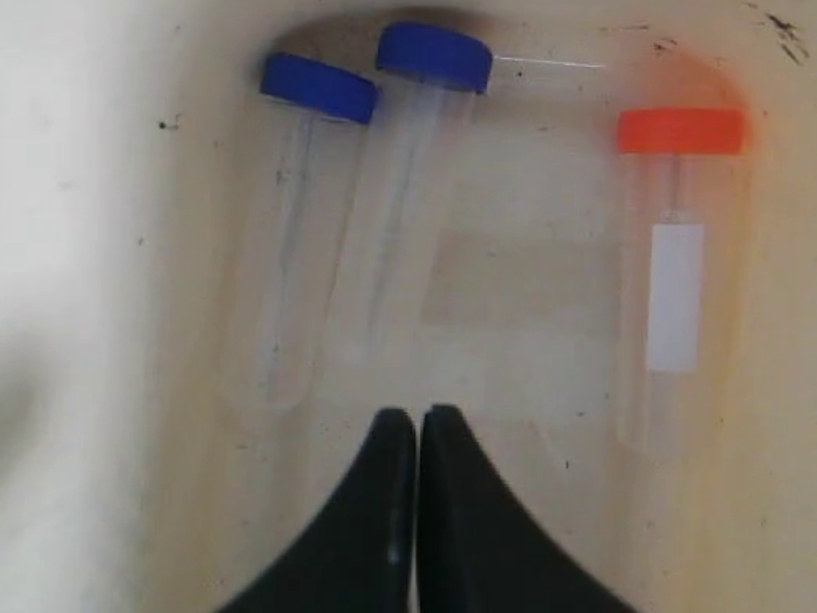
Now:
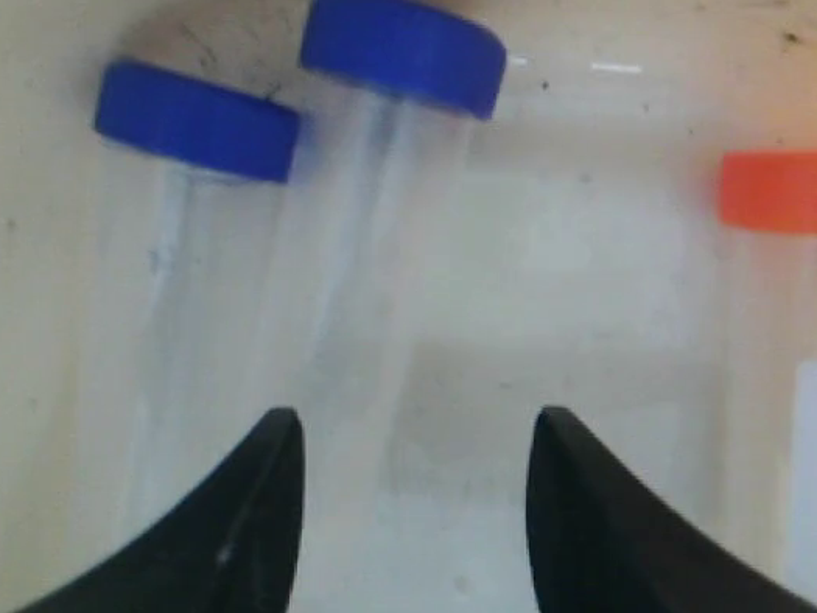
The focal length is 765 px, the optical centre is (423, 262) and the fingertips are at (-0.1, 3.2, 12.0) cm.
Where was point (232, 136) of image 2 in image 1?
[342, 94]
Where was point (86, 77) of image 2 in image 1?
[257, 62]
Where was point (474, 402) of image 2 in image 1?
[474, 265]
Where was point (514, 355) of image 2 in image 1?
[498, 236]
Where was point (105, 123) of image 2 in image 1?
[266, 88]
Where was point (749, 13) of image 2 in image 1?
[631, 32]
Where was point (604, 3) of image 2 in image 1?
[551, 25]
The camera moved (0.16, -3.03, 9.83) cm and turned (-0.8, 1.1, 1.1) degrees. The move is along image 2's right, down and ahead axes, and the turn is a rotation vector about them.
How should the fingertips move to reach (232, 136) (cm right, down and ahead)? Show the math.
Same point in image 1: (342, 94)
Lens distortion: small
Without the rotation = (342, 94) rotated by (0.8, -1.1, -1.1) degrees = (324, 84)
Disparity in x = 324 - 232 = 92 px
Pixels from centre = 324 - 423 = -99 px
Depth = (focal length × move right - pixels from centre × move ahead) / disparity = (765 × 0.16 - (-99) × 9.83) / 92 = (122.4 - (-973.17)) / 92 = 1095.57 / 92 = 11.9 cm
Right of the camera = (x - centre x) × depth / focal length = (232 - 423) × 11.9 / 765 = -3.0 cm
Down from the camera = (y - centre y) × depth / focal length = (136 - 262) × 11.9 / 765 = -2.0 cm
Offset = (right, down, depth) - fingertips = (-3.0, -2.0, 11.9) - (-0.1, 3.2, 12.0) = (-2.9, -5.2, -0.1) cm
Is that point where the fingertips would close? no
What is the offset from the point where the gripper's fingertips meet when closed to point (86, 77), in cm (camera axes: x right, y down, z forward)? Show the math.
Same point in image 1: (257, 62)
Lens distortion: small
Without the rotation = (257, 62) rotated by (0.8, -1.1, -1.1) degrees = (237, 53)
Disparity in x = 237 - 86 = 151 px
Pixels from centre = 237 - 423 = -186 px
Depth = (focal length × move right - pixels from centre × move ahead) / disparity = (765 × 0.16 - (-186) × 9.83) / 151 = (122.4 - (-1828.38)) / 151 = 1950.78 / 151 = 12.9 cm
Right of the camera = (x - centre x) × depth / focal length = (86 - 423) × 12.9 / 765 = -5.7 cm
Down from the camera = (y - centre y) × depth / focal length = (77 - 262) × 12.9 / 765 = -3.1 cm
Offset = (right, down, depth) - fingertips = (-5.7, -3.1, 12.9) - (-0.1, 3.2, 12.0) = (-5.6, -6.3, 0.9) cm
Is that point where the fingertips would close? no
